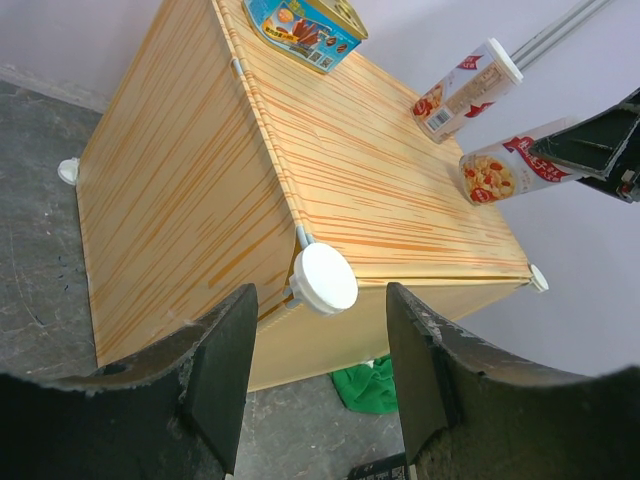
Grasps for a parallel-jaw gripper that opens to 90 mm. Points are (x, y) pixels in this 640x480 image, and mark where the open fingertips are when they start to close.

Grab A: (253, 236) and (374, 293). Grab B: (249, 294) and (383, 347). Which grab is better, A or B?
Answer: A

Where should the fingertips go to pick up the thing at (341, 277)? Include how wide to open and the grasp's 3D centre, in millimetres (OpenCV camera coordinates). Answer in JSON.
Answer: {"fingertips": [[287, 232], [356, 330]], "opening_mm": 58, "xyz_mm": [-2, 20, 190]}

